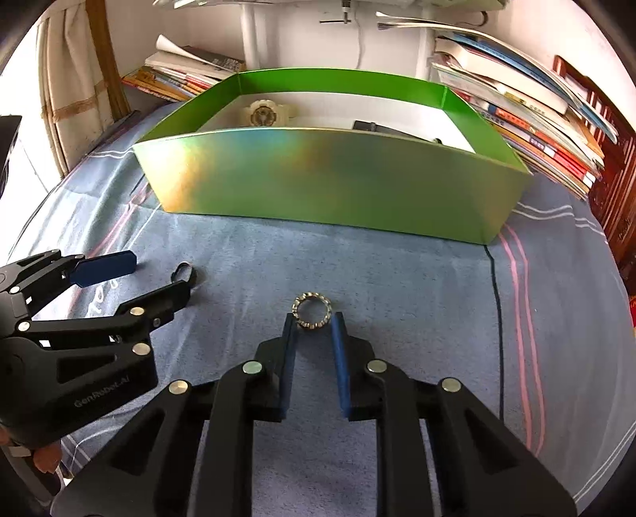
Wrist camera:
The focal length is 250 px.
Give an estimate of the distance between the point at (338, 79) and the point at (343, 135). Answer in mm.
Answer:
202mm
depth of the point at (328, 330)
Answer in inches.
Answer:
5.1in
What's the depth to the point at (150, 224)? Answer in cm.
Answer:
18.2cm
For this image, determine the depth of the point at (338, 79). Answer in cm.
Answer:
24.0cm
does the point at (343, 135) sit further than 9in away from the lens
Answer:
no
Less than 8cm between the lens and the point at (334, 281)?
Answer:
no
